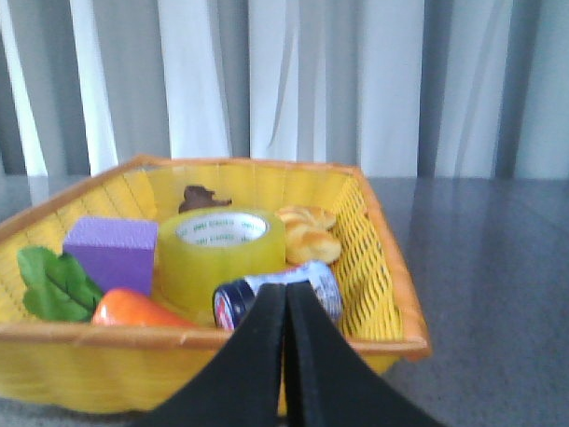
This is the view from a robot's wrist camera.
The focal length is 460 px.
Please tell me the depth of point x=55, y=335 as seen from the camera. (Unit: centimetres) Answer in JSON.
=> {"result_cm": 21.1}
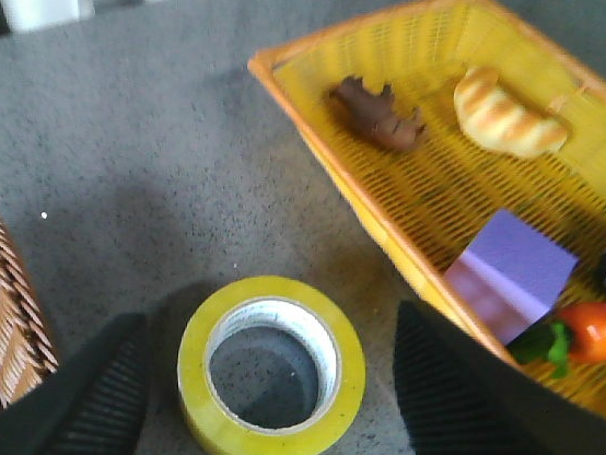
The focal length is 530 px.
Please tell me the depth of point x=445, y=251 as seen from the camera. (Unit: centimetres) Answer in JSON.
=> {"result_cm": 43.7}
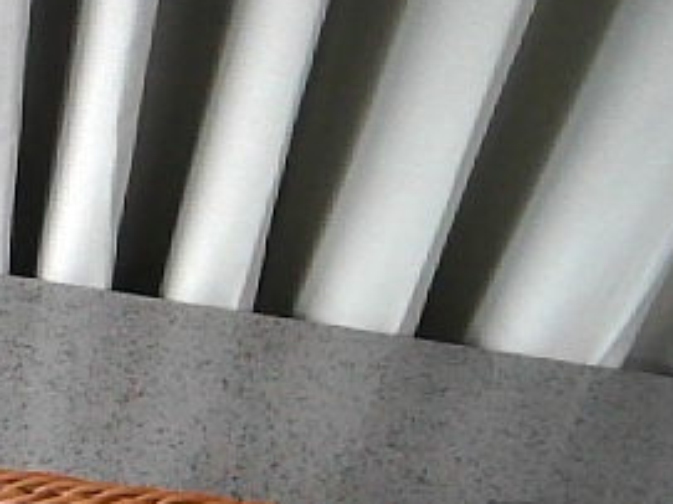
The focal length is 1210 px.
Please tell me the depth of point x=542, y=497 as seen from the camera. (Unit: centimetres) Answer in JSON.
=> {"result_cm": 61.1}
